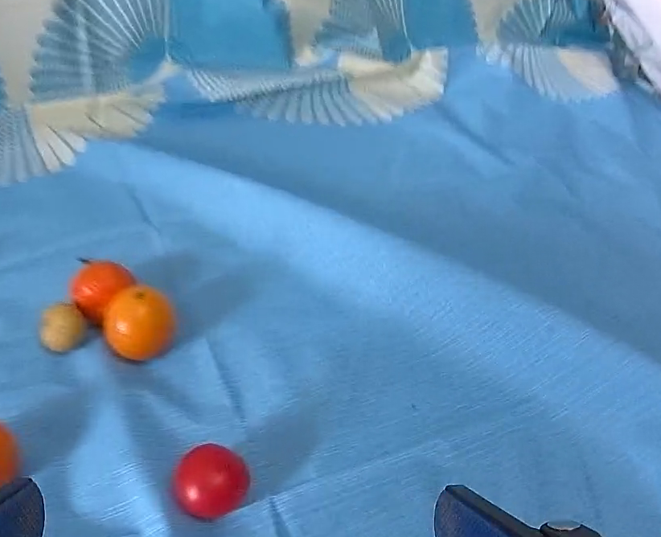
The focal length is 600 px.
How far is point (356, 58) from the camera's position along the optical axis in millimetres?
593

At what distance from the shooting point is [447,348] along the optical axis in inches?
12.42

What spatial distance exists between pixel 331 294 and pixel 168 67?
339 mm

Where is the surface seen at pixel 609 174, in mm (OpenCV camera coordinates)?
(260, -93, 513)

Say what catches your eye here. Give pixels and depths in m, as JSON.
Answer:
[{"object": "blue cloth", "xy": [408, 329], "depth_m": 0.325}, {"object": "red fruit", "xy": [211, 480], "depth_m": 0.225}]

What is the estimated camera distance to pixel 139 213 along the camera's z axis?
396 mm

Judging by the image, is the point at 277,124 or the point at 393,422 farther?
the point at 277,124

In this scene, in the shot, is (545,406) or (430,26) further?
(430,26)

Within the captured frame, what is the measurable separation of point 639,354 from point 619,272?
4.90 inches

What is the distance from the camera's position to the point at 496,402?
11.46 inches

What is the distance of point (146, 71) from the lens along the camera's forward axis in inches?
21.72

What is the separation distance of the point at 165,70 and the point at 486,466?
47.0 centimetres

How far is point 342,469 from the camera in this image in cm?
25.5

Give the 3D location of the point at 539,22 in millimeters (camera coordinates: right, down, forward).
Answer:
(304, -352, 771)

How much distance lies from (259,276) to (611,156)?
38.8 centimetres

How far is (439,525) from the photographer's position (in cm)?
12.7

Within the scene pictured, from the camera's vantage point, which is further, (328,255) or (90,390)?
(328,255)

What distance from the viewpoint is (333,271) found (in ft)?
1.153
